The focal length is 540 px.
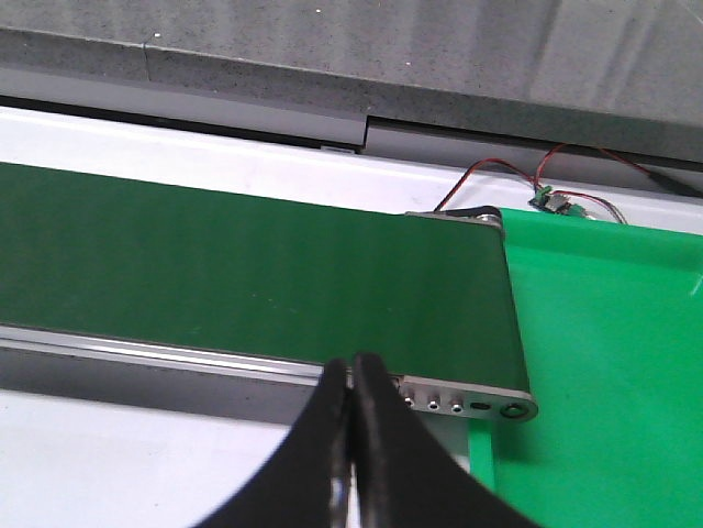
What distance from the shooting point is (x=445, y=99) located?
1.724 ft

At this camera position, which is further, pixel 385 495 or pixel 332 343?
pixel 332 343

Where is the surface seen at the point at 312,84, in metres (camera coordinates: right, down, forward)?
(-0.035, -0.163, 0.529)

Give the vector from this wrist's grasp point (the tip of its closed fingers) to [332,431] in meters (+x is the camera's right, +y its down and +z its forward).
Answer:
(-0.005, -0.005, -0.034)

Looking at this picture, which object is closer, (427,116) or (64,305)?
(64,305)

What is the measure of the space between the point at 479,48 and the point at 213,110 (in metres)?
0.300

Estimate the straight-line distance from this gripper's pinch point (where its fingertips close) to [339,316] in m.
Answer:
0.223

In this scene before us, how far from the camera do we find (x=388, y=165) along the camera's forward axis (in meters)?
0.579

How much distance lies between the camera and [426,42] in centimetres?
60.8

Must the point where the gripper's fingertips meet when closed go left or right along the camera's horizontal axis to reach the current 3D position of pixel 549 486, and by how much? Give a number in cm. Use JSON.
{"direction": "right", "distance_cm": 12.1}

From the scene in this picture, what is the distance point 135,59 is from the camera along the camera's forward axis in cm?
52.9

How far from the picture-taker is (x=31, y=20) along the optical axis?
0.572 m

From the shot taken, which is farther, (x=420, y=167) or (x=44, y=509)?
(x=420, y=167)

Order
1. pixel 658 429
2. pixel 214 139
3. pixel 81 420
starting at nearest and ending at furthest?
pixel 81 420, pixel 658 429, pixel 214 139

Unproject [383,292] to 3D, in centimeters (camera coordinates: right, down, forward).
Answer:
(2.4, 2.7, 35.7)

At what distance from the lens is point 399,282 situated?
364mm

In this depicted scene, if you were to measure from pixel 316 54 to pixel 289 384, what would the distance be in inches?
14.32

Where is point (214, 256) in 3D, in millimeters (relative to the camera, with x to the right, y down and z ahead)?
(-90, 4, 365)

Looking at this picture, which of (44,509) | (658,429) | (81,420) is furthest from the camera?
(658,429)

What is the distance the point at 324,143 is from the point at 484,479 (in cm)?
38.5

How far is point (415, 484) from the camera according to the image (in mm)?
68

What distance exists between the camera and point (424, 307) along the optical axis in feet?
1.149

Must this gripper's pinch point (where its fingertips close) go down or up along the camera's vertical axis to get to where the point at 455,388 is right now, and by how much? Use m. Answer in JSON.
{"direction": "down", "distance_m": 0.046}

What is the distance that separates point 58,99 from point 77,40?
0.273 ft

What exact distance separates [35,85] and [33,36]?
57 millimetres

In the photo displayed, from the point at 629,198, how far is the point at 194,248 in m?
0.453

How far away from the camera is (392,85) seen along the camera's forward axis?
52.3 centimetres
